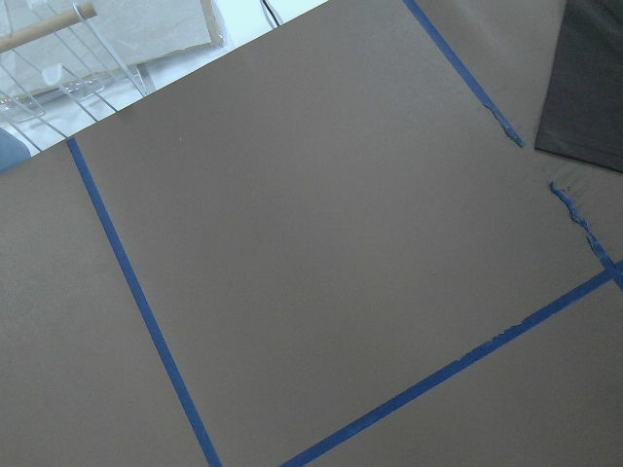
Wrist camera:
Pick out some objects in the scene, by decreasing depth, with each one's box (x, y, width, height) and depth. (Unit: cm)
1. blue object: [0, 128, 30, 45], 51.1 cm
2. dark gray cloth: [535, 0, 88, 172], 46.1 cm
3. wooden dowel: [0, 2, 96, 52], 43.7 cm
4. blue tape: [550, 182, 73, 109], 42.3 cm

